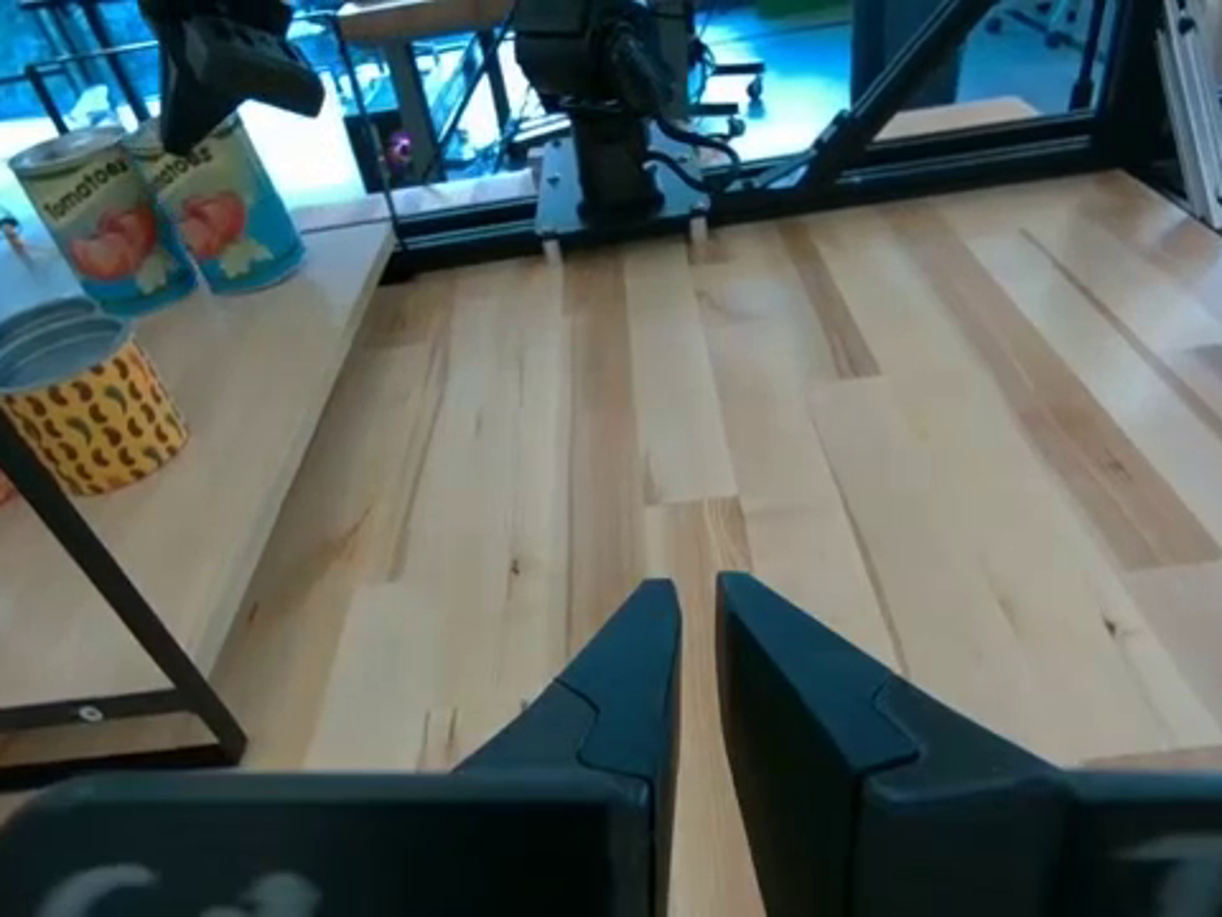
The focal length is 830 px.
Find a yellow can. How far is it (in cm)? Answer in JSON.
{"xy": [77, 385], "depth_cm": 34.7}
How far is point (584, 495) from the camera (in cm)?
39.8
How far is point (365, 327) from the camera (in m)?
0.57
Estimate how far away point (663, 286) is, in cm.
55.2
